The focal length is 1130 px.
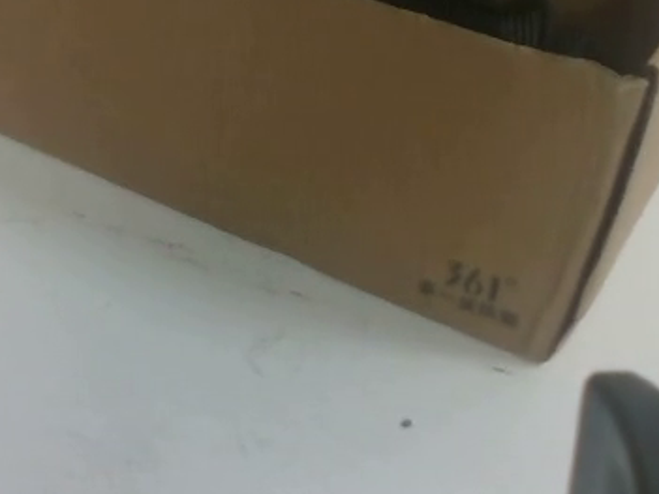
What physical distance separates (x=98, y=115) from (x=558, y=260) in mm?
194

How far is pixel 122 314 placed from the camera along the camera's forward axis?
416mm

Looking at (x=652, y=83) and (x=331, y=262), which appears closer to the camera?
(x=652, y=83)

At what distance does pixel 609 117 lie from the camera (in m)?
0.349

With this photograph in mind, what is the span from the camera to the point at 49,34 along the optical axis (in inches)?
17.60

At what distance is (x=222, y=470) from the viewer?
36.7cm

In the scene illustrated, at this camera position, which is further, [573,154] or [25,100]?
[25,100]

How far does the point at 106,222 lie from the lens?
45.5cm

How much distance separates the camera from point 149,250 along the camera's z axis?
0.445m

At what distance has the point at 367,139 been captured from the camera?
1.327 feet

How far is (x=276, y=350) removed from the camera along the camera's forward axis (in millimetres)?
413

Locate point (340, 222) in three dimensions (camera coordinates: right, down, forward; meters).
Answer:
(0.004, -0.009, 0.436)

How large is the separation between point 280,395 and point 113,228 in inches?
4.29

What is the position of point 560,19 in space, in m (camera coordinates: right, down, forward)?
(0.112, -0.111, 0.569)

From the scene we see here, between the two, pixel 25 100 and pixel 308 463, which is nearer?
pixel 308 463

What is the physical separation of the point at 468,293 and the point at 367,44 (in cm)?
10.3

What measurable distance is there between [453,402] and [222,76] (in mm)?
146

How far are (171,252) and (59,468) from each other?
11.4cm

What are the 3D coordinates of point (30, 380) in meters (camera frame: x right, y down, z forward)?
(-0.104, 0.046, 0.386)

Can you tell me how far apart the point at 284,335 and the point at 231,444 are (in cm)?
5.6

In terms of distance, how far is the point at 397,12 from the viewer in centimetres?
36.6
